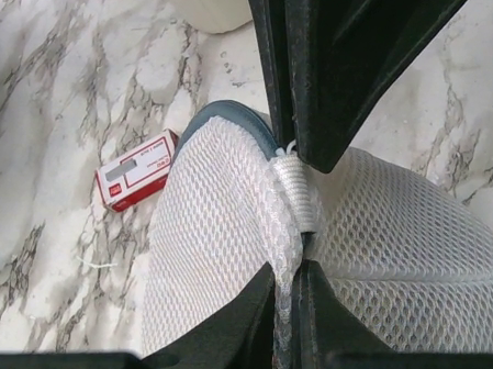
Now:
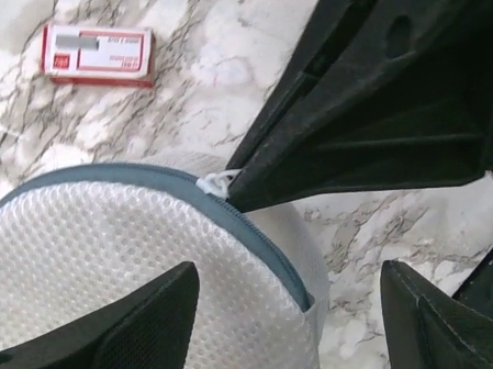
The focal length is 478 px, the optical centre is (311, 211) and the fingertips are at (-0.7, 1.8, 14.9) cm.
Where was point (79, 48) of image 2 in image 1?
[123, 173]
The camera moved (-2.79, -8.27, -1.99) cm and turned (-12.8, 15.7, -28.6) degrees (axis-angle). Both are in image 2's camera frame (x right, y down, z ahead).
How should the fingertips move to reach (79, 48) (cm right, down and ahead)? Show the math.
Same point in image 1: (123, 173)
Lens distortion: small
Corrected for the turn = (123, 173) rotated by (12.8, -15.7, 28.6) degrees = (17, -96)
Shift in y = -96 − 48 = -144 px
Pixels from centre = -96 − 211 = -307 px
Depth = (focal length × move down − pixels from centre × move ahead) / shift = (478 × (-8.27) − (-307) × (-1.99)) / (-144) = (-3953.06 − 610.93) / (-144) = -4563.99 / (-144) = 31.7 cm
Right of the camera ≈ -15.6 cm
Down from the camera ≈ -10.9 cm
Offset = (right, down, depth) − fingertips = (-15.6, -10.9, 31.7) − (-0.7, 1.8, 14.9) = (-14.9, -12.7, 16.8) cm
Between the fingers? no
